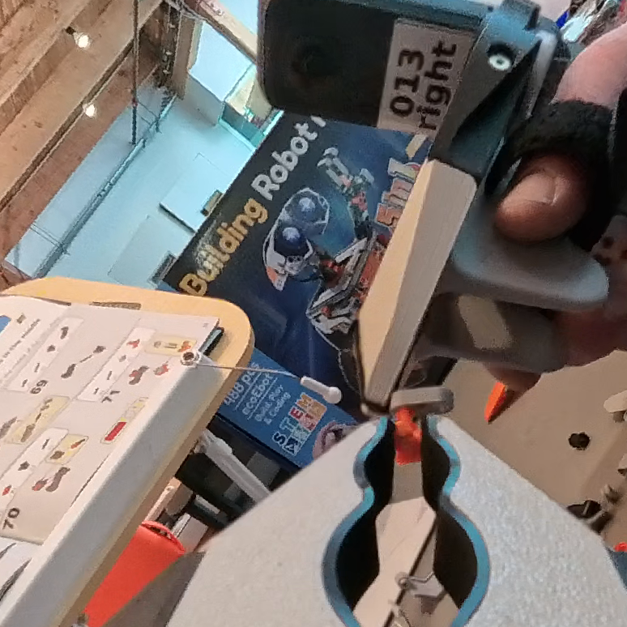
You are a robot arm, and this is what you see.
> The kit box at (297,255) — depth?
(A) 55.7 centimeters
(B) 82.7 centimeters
(A) 55.7 centimeters
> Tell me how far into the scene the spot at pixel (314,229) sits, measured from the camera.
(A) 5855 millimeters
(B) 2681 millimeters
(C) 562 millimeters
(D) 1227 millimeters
(C) 562 millimeters
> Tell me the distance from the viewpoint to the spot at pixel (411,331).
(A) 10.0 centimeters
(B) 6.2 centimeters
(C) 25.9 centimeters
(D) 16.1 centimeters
(D) 16.1 centimeters
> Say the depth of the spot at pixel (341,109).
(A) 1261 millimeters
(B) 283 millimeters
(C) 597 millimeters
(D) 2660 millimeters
(B) 283 millimeters
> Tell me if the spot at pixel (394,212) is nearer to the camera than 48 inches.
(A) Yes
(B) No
(A) Yes
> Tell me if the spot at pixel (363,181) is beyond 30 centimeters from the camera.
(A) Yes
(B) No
(A) Yes
